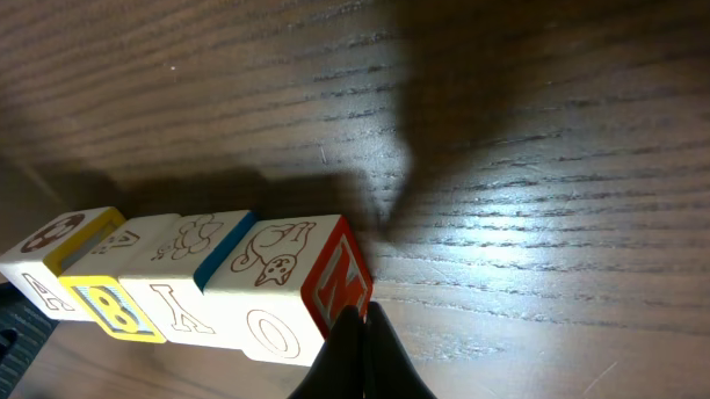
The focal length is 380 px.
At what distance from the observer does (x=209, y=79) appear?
9.3cm

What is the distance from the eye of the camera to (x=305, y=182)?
4.02 inches

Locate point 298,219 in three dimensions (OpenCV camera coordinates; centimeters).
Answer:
(-1.6, 0.6, 10.7)

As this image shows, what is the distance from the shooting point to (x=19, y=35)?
0.10 m

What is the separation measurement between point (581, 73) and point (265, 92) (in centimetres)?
6.7

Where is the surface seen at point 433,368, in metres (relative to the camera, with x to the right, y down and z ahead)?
(0.028, 0.060, 0.133)

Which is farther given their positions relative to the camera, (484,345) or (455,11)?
(484,345)

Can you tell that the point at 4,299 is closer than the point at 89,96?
No

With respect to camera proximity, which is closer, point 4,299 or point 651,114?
point 651,114

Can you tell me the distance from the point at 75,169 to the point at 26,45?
0.04 m

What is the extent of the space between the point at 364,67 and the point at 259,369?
15.1cm

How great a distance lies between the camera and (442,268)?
0.345 ft

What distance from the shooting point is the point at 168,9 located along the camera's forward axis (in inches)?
3.35

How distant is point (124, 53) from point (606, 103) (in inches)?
4.37

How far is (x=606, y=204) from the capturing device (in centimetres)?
8.0

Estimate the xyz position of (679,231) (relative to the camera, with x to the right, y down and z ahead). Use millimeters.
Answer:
(68, 7, 79)

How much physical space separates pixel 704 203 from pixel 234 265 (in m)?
0.10

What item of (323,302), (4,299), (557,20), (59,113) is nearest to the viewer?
(557,20)

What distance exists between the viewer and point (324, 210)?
0.11 metres

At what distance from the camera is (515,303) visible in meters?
0.10

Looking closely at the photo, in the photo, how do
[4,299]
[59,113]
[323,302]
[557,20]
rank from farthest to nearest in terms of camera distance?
[4,299], [59,113], [323,302], [557,20]

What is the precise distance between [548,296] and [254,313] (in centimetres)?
7.6

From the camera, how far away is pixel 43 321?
0.14 metres
